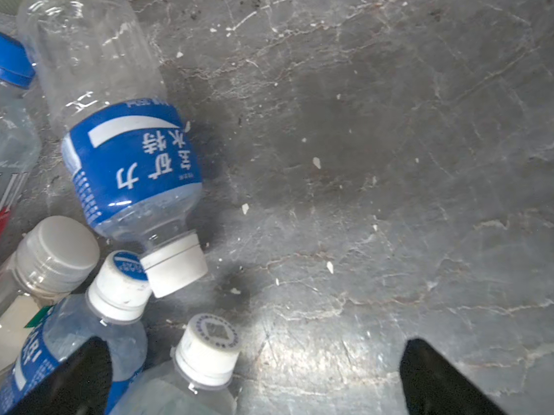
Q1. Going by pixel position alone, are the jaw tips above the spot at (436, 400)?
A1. yes

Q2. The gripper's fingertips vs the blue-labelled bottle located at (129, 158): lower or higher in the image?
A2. lower

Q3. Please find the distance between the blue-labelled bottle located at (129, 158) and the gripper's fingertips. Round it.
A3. approx. 0.10 metres

